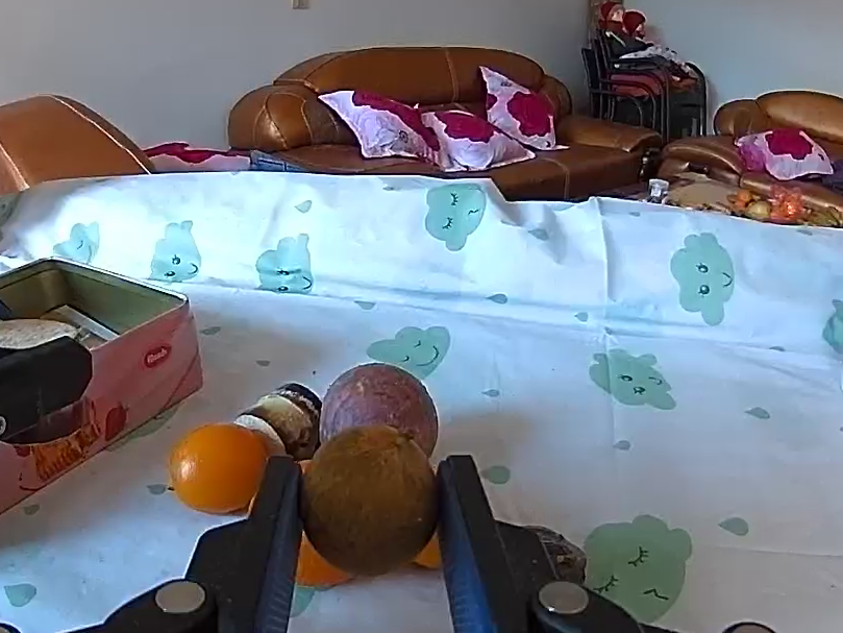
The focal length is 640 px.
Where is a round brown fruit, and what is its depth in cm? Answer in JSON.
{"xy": [369, 486], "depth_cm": 10.5}
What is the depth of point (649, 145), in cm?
312.2
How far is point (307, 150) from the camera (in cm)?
233.0
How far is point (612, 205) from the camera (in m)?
0.427
